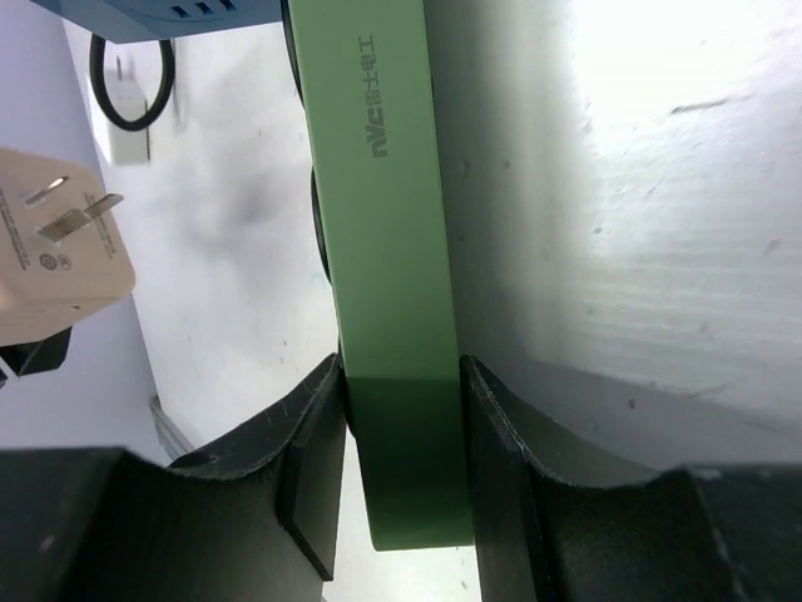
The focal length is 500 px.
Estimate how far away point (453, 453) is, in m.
0.126
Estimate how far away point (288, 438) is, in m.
0.085
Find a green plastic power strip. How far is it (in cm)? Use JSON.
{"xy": [364, 55], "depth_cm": 10.1}
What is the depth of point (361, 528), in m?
0.258
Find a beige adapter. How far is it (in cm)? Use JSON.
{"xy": [65, 264], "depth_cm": 16.9}
